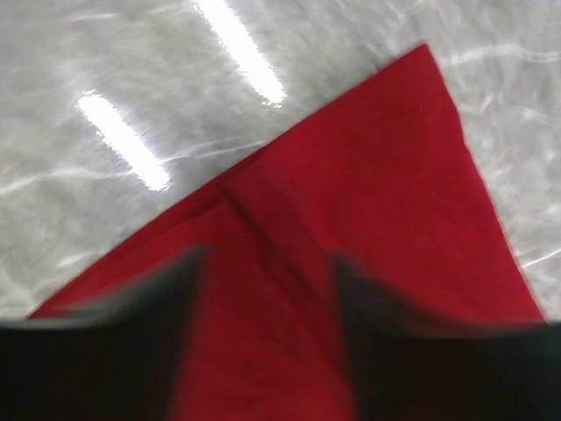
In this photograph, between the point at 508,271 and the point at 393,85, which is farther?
the point at 508,271

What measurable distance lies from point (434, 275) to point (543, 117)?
0.11 meters

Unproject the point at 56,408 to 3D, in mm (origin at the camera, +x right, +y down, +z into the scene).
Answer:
(-41, 36, 62)

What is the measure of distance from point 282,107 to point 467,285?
0.534ft

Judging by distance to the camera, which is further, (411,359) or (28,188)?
(28,188)

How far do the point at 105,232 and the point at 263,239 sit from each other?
0.08 meters

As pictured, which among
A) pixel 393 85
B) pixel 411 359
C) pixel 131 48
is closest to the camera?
pixel 411 359

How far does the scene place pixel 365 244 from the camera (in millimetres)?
200

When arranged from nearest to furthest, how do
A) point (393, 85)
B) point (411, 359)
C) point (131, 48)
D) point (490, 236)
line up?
point (411, 359) < point (131, 48) < point (393, 85) < point (490, 236)

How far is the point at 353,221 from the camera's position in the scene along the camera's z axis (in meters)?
0.20

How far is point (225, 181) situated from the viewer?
179 millimetres

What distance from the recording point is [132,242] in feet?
0.59

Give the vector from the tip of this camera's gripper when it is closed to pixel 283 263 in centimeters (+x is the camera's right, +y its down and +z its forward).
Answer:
(0.8, 1.1, 4.6)

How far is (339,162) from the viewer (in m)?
0.18

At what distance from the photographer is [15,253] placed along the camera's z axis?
173mm

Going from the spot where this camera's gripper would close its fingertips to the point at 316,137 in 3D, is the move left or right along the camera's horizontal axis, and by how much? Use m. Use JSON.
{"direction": "right", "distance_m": 0.026}

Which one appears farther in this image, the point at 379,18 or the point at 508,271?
the point at 508,271

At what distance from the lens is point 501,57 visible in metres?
0.18

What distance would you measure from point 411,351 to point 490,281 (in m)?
0.20

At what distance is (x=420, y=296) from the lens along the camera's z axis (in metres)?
0.22

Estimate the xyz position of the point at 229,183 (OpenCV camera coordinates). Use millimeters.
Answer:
(-26, -15, 180)

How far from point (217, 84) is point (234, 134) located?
0.03 m

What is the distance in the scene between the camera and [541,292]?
23.4 cm

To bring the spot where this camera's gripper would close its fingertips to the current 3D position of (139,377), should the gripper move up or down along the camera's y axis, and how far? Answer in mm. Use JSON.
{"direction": "down", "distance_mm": 26}

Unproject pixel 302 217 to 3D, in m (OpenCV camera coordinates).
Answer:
(0.013, 0.002, 0.189)

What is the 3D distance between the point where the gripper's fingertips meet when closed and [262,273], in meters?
0.05

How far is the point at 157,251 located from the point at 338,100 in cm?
12.4
